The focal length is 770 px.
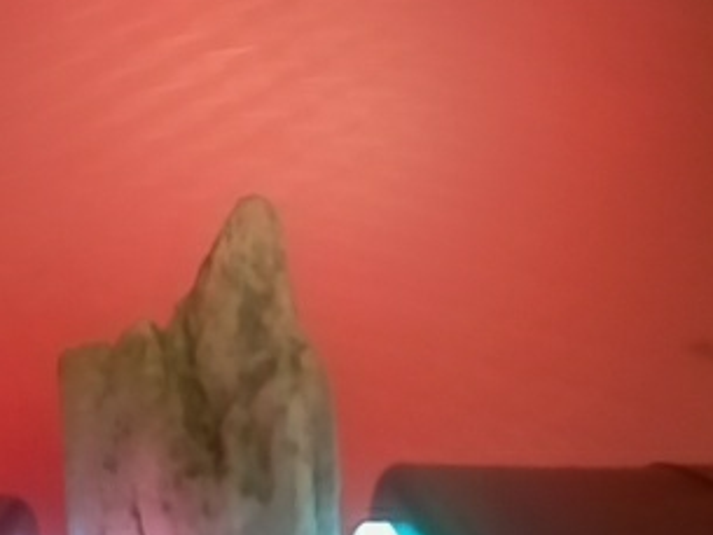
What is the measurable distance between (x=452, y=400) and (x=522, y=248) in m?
0.036

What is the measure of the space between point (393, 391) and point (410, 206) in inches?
1.58

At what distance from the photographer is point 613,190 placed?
18.2 cm

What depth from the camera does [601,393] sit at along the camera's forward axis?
182 mm

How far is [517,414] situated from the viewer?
0.178m

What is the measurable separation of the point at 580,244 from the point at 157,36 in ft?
0.338

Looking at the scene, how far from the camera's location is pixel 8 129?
0.514 feet

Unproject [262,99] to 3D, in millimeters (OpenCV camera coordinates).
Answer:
(-19, -37, 167)

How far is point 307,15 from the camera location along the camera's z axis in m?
0.169

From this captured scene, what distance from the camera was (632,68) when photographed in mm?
183

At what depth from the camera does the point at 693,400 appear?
18.6 centimetres

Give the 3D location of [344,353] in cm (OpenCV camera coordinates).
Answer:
(-0.2, 1.9, 17.1)

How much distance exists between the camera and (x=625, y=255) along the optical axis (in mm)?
183

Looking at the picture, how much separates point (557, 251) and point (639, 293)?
0.068 feet

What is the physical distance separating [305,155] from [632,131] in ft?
0.238

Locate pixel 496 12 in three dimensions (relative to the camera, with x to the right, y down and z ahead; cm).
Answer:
(3.1, -5.6, 17.7)

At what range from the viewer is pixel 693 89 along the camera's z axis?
186 millimetres

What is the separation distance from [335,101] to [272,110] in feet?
0.045
